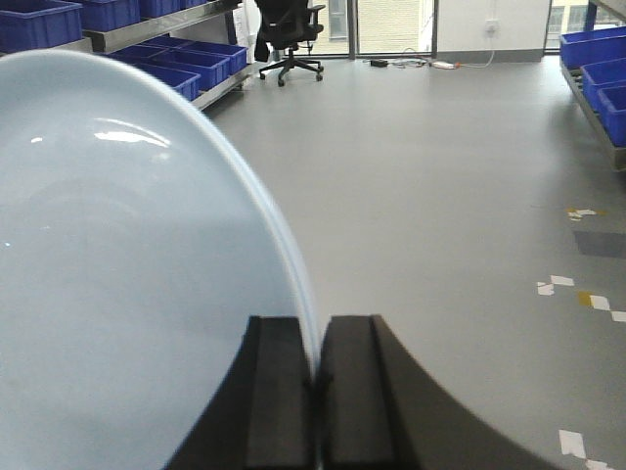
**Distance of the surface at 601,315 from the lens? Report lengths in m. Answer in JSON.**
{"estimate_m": 1.48}

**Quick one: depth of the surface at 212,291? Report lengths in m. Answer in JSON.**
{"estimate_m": 0.15}

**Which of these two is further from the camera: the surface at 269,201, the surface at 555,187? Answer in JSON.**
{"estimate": "surface at 555,187"}

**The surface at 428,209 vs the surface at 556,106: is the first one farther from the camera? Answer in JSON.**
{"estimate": false}

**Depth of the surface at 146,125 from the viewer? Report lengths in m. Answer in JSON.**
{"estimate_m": 0.15}

